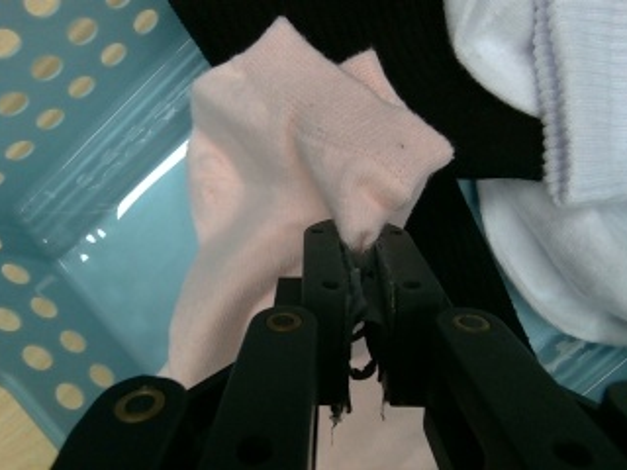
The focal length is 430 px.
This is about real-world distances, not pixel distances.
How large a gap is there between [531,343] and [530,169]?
0.210 ft

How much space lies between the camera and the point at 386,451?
15.3 cm

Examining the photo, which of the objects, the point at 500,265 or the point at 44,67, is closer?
the point at 44,67

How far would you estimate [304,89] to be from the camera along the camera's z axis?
0.104 meters

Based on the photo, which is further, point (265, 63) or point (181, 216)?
point (181, 216)

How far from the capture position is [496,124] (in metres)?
0.122

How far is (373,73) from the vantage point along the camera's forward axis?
116mm

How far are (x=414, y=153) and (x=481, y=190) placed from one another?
5.5 centimetres

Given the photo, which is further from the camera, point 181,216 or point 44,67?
point 181,216

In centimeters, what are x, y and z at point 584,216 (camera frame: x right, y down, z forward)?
(8.0, -0.6, 12.4)

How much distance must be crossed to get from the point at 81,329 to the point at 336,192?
10.7cm

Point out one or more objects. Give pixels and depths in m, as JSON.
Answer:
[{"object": "pink sock", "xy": [294, 185], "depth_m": 0.117}, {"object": "black cloth", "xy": [451, 118], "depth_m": 0.123}]

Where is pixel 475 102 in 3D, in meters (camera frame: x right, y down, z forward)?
(0.047, -0.038, 0.122)

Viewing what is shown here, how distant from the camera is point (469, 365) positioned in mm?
63

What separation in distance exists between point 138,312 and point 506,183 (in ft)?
0.453

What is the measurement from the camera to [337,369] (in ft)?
0.265

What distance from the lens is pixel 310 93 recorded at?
103mm

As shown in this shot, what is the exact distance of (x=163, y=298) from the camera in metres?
0.159
